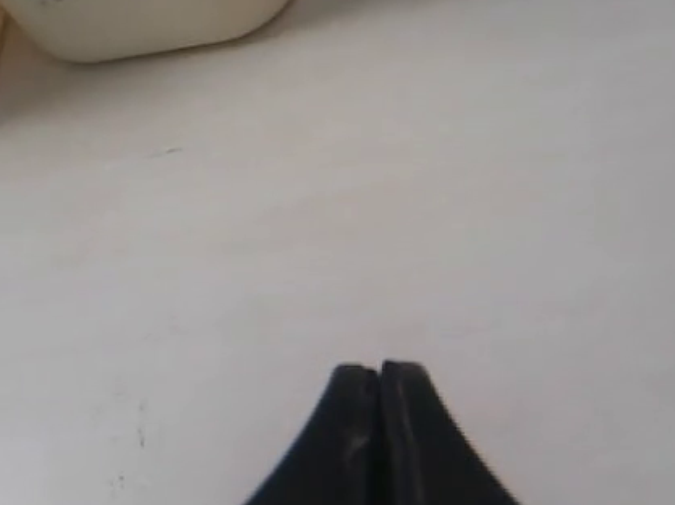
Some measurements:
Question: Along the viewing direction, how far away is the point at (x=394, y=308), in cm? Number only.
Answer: 31.6

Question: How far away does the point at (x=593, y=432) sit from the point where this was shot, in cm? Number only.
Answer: 27.1

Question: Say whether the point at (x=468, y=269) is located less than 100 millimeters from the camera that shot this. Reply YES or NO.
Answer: NO

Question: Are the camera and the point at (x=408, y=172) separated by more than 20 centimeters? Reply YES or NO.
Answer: YES

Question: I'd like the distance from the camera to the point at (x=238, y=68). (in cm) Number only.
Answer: 41.4

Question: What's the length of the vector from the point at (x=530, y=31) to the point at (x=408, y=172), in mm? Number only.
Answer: 98

